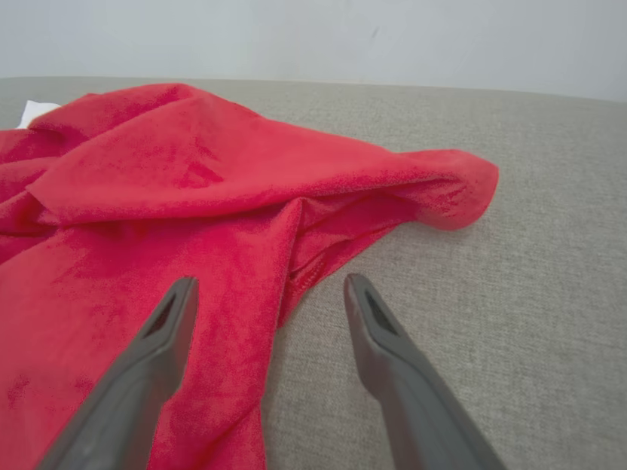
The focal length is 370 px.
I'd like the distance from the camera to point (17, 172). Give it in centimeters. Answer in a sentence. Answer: The camera is separated from point (17, 172) by 17.1 centimeters.
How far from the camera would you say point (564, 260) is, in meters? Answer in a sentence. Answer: Point (564, 260) sits 0.169 meters from the camera.
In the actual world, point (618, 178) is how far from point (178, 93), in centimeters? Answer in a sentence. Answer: distance from point (618, 178) to point (178, 93) is roughly 24.5 centimeters
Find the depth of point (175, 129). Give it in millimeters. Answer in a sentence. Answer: Point (175, 129) sits 179 millimeters from the camera.
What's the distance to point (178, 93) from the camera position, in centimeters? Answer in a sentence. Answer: The camera is separated from point (178, 93) by 19.8 centimeters.
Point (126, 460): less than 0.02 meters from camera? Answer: nope
